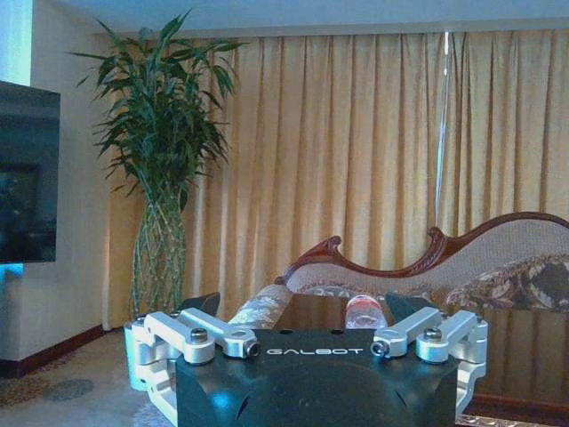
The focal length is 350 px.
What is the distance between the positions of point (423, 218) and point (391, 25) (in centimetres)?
134.8

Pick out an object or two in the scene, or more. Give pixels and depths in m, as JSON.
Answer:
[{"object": "bottle", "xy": [364, 311], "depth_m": 0.556}, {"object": "tall plant", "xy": [161, 178], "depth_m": 2.003}]

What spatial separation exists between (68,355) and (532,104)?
362.4 centimetres

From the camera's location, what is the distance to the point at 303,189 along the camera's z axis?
2602mm

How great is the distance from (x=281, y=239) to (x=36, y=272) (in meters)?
1.588

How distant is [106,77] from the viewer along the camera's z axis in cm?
233.9

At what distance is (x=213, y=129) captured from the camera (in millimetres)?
2085

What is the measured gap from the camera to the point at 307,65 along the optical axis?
2.601 metres

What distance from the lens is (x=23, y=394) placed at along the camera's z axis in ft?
6.135

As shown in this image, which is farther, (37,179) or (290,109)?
(290,109)

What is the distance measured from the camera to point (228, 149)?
257.6cm

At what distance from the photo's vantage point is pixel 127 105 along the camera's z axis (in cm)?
192.9

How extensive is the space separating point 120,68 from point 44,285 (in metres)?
1.423

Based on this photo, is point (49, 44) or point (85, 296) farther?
point (85, 296)

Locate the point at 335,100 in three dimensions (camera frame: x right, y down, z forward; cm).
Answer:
(36.4, -86.9, 257.2)

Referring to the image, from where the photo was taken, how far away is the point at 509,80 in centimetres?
243.9

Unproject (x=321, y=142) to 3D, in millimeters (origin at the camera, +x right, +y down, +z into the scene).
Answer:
(260, -555, 2581)
